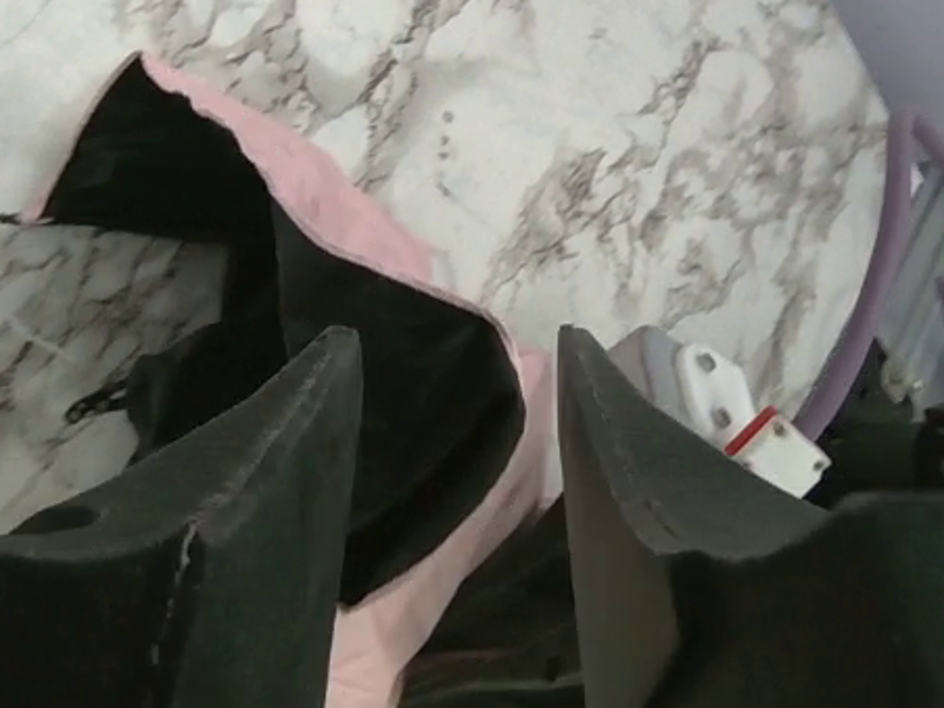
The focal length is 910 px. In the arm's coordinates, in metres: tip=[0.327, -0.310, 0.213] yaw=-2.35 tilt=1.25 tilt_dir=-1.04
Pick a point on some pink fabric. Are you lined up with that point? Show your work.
Pink fabric: at (385, 627)
Where the gripper would land if lowered vertically: (104, 424)
Offset right in the picture ≈ 0.094 m
Offset up in the picture ≈ -0.067 m
Picture right, in the arm's axes = (cos(yaw), sin(yaw)) = (cos(-2.35), sin(-2.35)) = (-0.703, -0.711)
Picture up, in the arm's axes = (-sin(yaw), cos(yaw)) = (0.711, -0.703)
Move = offset right × picture right + offset up × picture up = 0.094 × (-0.703, -0.711) + (-0.067) × (0.711, -0.703) = (-0.114, -0.020) m
New position = tip + move = (0.327, -0.310) + (-0.114, -0.020) = (0.213, -0.330) m
Distance to move = √((-0.114)² + (-0.020)²) = 0.116 m
Lined up (within 0.02 m)? 0.116 ≥ 0.02, so no
